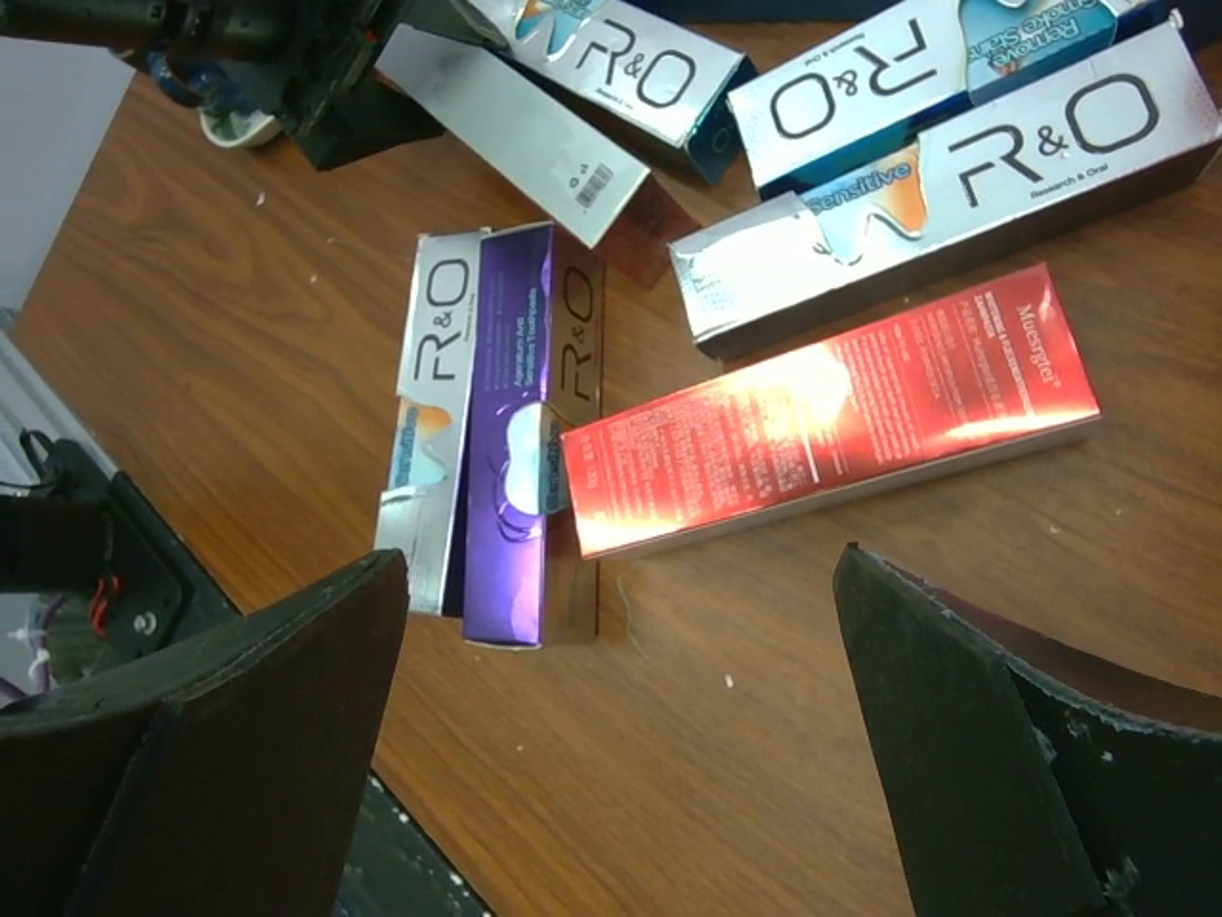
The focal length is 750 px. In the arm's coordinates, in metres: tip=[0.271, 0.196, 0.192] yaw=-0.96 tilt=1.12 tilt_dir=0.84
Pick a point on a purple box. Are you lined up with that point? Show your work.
Purple box: at (531, 591)
Where the gripper would land if lowered vertically: (817, 589)
Gap right in the picture ≈ -0.108 m
Gap up in the picture ≈ 0.000 m
Picture right, in the arm's axes = (cos(yaw), sin(yaw)) = (cos(-0.96), sin(-0.96)) = (0.574, -0.819)
Picture up, in the arm's axes = (-sin(yaw), cos(yaw)) = (0.819, 0.574)
Move = gap right · picture right + gap up · picture up = -0.108 · (0.574, -0.819) + 0.000 · (0.819, 0.574) = (-0.062, 0.088) m
Goal = tip + move = (0.271, 0.196) + (-0.062, 0.088) = (0.209, 0.284) m
Distance to move = √((-0.062)² + 0.088²) = 0.108 m
Lined up (within 0.02 m)? 0.108 ≥ 0.02, so no
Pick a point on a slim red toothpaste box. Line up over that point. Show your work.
Slim red toothpaste box: at (969, 381)
Where the gripper would land if lowered vertically: (817, 589)
Gap right in the picture ≈ 0.064 m
Gap up in the picture ≈ 0.067 m
Picture right, in the arm's axes = (cos(yaw), sin(yaw)) = (cos(-0.96), sin(-0.96)) = (0.574, -0.819)
Picture up, in the arm's axes = (-sin(yaw), cos(yaw)) = (0.819, 0.574)
Move = gap right · picture right + gap up · picture up = 0.064 · (0.574, -0.819) + 0.067 · (0.819, 0.574) = (0.092, -0.014) m
Goal = tip + move = (0.271, 0.196) + (0.092, -0.014) = (0.363, 0.182) m
Distance to move = √(0.092² + (-0.014)²) = 0.093 m
Already lined up (within 0.02 m)? 0.093 ≥ 0.02, so no
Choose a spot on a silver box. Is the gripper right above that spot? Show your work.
Silver box: at (1114, 132)
Where the gripper would land if lowered vertically: (817, 589)
Gap right in the picture ≈ 0.117 m
Gap up in the picture ≈ 0.145 m
Picture right, in the arm's axes = (cos(yaw), sin(yaw)) = (cos(-0.96), sin(-0.96)) = (0.574, -0.819)
Picture up, in the arm's axes = (-sin(yaw), cos(yaw)) = (0.819, 0.574)
Move = gap right · picture right + gap up · picture up = 0.117 · (0.574, -0.819) + 0.145 · (0.819, 0.574) = (0.186, -0.013) m
Goal = tip + move = (0.271, 0.196) + (0.186, -0.013) = (0.457, 0.183) m
Distance to move = √(0.186² + (-0.013)²) = 0.186 m
Lined up (within 0.02 m)? 0.186 ≥ 0.02, so no
